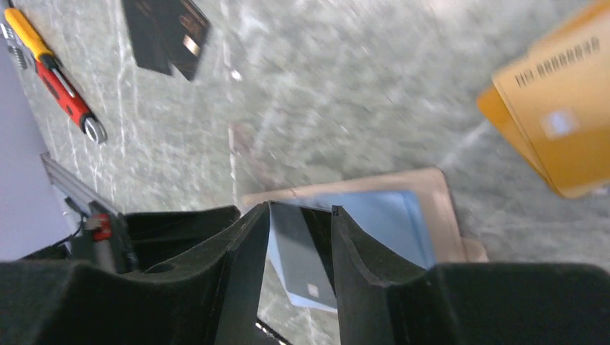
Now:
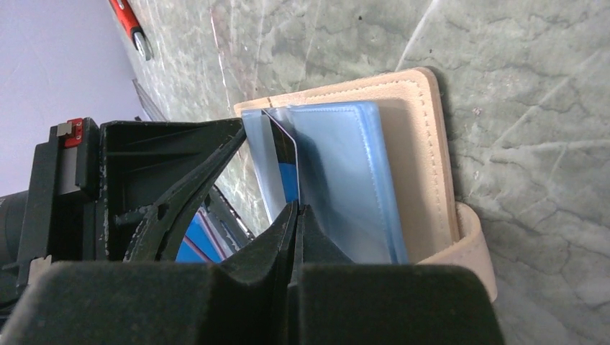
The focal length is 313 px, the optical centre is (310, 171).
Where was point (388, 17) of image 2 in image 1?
[417, 160]
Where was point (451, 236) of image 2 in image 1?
hidden
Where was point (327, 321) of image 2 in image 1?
on the gripper
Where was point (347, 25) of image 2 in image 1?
[385, 159]
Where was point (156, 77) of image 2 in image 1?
[101, 158]
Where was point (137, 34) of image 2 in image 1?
[88, 120]
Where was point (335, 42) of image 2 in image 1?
[373, 166]
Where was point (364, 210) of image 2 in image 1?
hidden
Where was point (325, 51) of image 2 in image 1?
[363, 169]
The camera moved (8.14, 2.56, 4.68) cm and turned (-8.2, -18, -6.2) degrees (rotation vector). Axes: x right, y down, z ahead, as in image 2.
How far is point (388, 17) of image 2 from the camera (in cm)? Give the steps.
In image 1: (417, 160)
Lens distortion: small
Without the rotation = (417, 160) rotated by (8.2, 18, 6.2) degrees = (551, 128)
Shift in x = 551 - 388 = 163 px
Pixels from centre = 551 - 310 = 241 px
Depth = (focal length × move right - pixels from centre × move ahead) / shift = (313 × 8.14 - 241 × 4.68) / 163 = (2547.82 - 1127.88) / 163 = 1419.94 / 163 = 8.7 cm
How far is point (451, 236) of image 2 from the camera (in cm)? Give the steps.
In image 1: hidden, so can't triangulate
Depth by eye ≈ 9.6 cm
